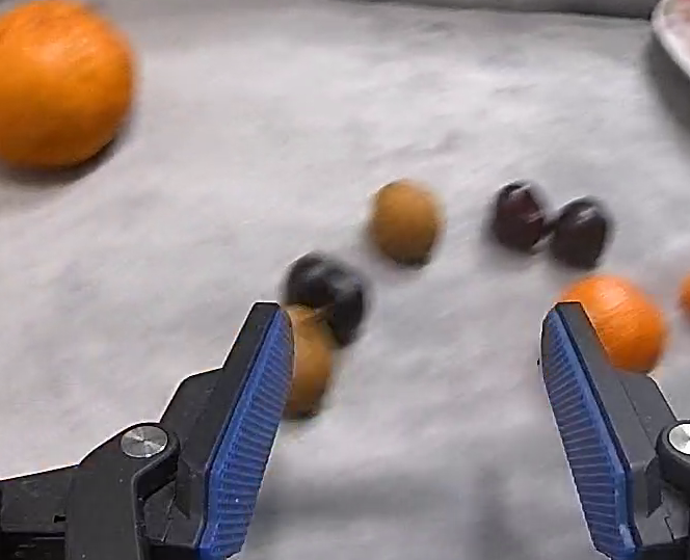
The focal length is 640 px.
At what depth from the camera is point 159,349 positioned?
19.0 centimetres

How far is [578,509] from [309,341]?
90 millimetres

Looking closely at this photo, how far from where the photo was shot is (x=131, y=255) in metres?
0.211

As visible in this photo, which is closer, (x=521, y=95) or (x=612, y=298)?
(x=612, y=298)

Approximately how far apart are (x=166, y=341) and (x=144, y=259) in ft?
0.111

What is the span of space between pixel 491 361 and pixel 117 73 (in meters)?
0.168

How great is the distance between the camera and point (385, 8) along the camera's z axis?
1.073 feet

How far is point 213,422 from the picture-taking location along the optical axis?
0.088 m

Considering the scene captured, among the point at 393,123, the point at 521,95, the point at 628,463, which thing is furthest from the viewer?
the point at 521,95

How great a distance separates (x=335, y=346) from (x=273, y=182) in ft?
0.242

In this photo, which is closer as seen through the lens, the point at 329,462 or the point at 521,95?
the point at 329,462

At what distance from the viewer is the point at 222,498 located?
0.078 meters

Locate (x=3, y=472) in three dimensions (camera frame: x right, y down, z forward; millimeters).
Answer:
(-96, 58, 158)

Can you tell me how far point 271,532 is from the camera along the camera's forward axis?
15.9 centimetres

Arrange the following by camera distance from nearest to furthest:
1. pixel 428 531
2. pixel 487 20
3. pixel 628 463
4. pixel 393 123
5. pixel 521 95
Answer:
pixel 628 463 < pixel 428 531 < pixel 393 123 < pixel 521 95 < pixel 487 20

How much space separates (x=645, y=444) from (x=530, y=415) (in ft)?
0.368

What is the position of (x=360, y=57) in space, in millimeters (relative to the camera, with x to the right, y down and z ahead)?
(6, -106, 293)

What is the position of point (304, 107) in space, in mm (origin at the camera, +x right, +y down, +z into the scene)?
(-18, -73, 267)

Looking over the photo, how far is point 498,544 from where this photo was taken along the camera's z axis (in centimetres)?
16.1

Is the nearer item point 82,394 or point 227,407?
point 227,407

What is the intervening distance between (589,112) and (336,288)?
0.174 m

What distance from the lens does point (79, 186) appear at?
22.7 centimetres

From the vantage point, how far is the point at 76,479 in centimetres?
7.5
